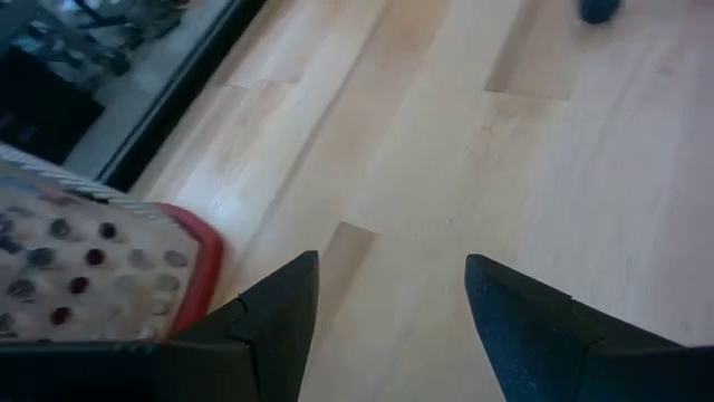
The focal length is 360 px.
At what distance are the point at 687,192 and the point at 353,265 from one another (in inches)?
5.59

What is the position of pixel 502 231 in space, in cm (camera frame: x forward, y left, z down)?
(16.0, -6.3, 1.2)

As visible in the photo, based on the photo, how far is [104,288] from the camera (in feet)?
0.522

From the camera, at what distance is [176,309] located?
0.617 feet

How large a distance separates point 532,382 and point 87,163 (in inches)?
99.18

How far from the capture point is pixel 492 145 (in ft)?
0.593

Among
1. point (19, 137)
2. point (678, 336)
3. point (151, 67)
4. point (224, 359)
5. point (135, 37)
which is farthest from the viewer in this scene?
point (135, 37)

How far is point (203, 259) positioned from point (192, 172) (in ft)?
0.277

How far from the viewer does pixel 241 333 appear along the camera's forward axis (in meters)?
0.061

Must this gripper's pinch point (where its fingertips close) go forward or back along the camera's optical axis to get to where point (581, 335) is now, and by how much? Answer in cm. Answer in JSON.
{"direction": "back", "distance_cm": 4.9}

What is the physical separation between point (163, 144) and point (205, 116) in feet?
0.137

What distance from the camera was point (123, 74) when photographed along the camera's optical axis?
2.371m

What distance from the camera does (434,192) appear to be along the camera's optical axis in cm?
18.1

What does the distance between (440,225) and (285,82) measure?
0.553 feet

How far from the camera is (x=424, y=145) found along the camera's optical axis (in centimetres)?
19.6

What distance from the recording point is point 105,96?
2.315 meters

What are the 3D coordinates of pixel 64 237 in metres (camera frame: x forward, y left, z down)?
(0.146, 0.121, 0.014)

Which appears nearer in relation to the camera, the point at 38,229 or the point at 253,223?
the point at 38,229

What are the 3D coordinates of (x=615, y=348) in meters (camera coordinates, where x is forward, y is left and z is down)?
(0.055, -0.040, 0.022)

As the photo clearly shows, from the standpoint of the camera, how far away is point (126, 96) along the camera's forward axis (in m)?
2.208

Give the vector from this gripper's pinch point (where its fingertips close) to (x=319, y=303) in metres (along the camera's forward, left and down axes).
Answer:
(0.067, 0.030, 0.029)

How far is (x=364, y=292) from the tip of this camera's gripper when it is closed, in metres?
0.066

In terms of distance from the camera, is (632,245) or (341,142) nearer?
(632,245)

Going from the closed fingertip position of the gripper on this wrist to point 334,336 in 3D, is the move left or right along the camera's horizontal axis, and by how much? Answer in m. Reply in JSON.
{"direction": "left", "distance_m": 0.022}

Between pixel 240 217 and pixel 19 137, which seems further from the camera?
pixel 19 137

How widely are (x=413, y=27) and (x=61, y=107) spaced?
2.562 metres

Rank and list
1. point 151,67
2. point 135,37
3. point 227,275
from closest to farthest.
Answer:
1. point 227,275
2. point 151,67
3. point 135,37
